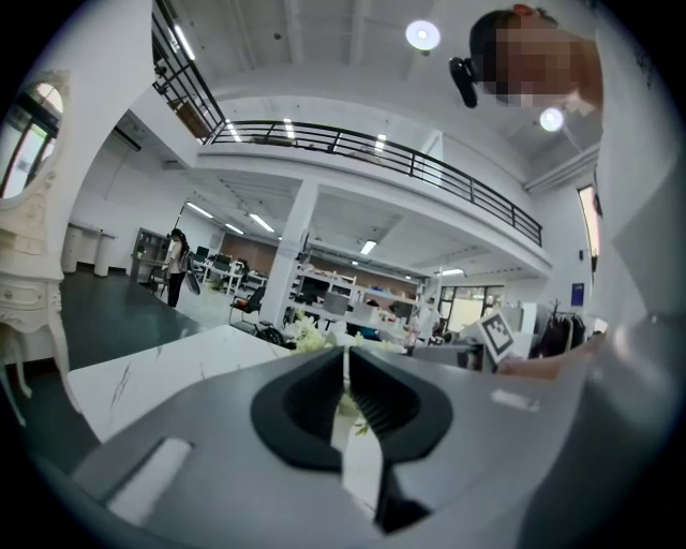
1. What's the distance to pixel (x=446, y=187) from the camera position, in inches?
I'd say 102.7 in.
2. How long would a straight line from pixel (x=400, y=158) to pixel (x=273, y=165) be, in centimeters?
Approximately 227.4 cm.
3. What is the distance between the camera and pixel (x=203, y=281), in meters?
I'd say 4.961 m.
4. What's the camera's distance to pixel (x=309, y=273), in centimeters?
It's about 209.1 cm away.
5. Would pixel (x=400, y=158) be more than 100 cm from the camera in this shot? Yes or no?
yes
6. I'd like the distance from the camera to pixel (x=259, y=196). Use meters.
I'd say 3.449 m.
